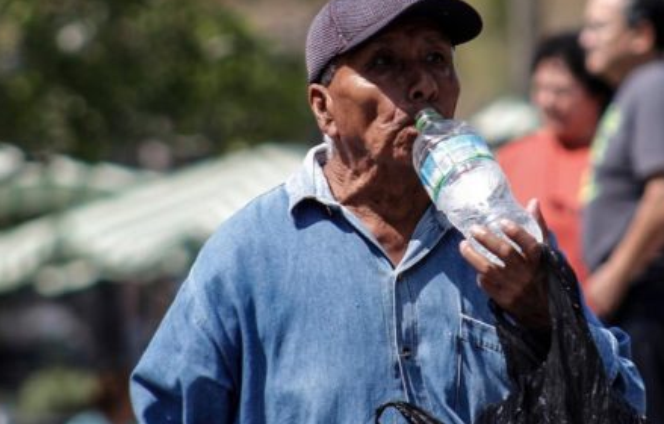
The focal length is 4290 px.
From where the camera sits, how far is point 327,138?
27.4 feet

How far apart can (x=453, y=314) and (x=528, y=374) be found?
0.69 feet

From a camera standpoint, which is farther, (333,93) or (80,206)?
(80,206)

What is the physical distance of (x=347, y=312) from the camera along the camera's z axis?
797 centimetres

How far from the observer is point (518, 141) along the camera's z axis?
47.8ft

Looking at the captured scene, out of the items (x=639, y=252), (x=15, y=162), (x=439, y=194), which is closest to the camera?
(x=439, y=194)

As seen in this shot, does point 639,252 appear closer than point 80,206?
Yes

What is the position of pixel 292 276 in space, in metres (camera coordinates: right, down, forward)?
(-0.07, 0.12, 8.05)

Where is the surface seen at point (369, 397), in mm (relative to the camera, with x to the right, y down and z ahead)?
(70, 341, 7900)

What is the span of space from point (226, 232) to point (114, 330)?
3681 centimetres

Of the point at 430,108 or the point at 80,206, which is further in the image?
the point at 80,206

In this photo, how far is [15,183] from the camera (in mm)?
42499

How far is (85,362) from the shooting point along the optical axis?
46978 millimetres

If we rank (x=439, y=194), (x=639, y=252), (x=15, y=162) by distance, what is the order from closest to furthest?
1. (x=439, y=194)
2. (x=639, y=252)
3. (x=15, y=162)

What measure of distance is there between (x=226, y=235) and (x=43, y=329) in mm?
44859

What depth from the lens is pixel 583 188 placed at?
544 inches

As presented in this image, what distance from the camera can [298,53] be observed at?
35931 mm

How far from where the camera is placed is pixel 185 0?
31445mm

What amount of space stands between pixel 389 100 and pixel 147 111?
2295 centimetres

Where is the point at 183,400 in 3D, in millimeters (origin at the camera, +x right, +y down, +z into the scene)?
(-277, 352, 8018)

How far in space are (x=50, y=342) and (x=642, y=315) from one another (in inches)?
1553

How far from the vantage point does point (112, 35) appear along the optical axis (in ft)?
98.2

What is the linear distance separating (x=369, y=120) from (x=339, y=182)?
24 centimetres
